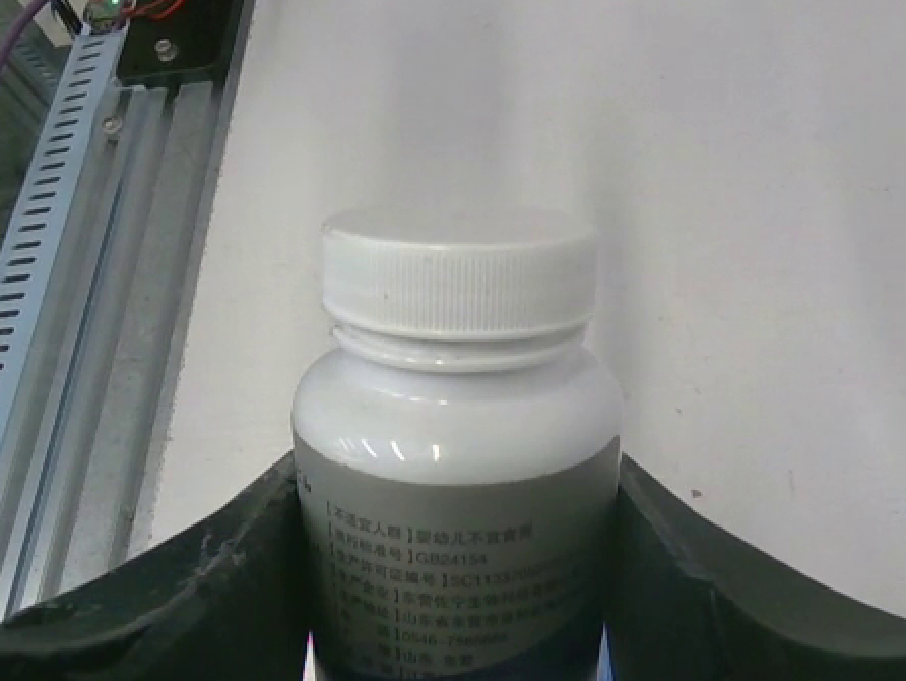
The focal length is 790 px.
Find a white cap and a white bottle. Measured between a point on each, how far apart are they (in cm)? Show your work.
White cap: at (462, 275), depth ≈ 9.7 cm
White bottle: at (458, 417), depth ≈ 10.2 cm
Offset across the image ≈ 1.8 cm
Depth offset = 10.2 − 9.7 = 0.5 cm
Distance = √(offset across the image² + depth offset²) = √(1.8² + 0.5²) = 1.9 cm
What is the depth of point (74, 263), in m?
0.42
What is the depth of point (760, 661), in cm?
6.7
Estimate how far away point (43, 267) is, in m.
0.43
